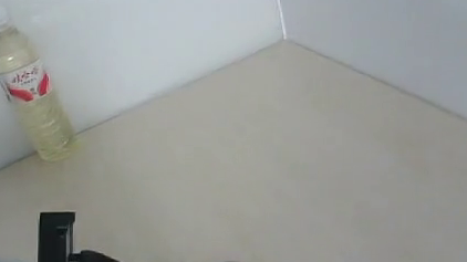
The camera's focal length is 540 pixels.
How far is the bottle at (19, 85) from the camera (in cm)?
72.4
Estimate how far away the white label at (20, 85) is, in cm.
71.2
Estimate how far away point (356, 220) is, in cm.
57.6
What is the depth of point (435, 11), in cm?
62.7
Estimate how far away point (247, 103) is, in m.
0.859
